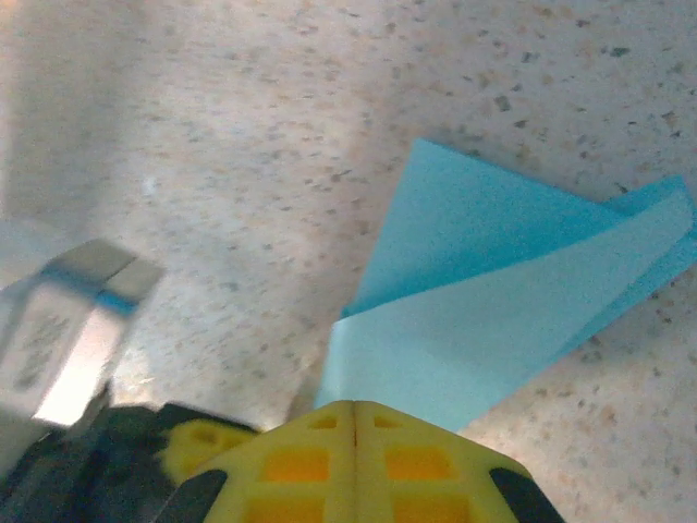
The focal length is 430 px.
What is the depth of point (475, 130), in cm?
12.2
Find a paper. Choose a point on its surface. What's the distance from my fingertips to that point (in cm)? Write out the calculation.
Where the fingertips would meet: at (356, 424), depth ≈ 9.3 cm
Paper: at (497, 269), depth ≈ 12.0 cm
Forward = object depth - fingertip depth = 12.0 - 9.3 = 2.7 cm
Right of the fingertips ≈ 4.0 cm
Down from the fingertips ≈ -3.4 cm
Total distance = √(forward² + right² + down²) = √(2.7² + 4.0² + (-3.4)²) = 5.9 cm
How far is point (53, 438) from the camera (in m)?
0.141
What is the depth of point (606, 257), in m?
0.106
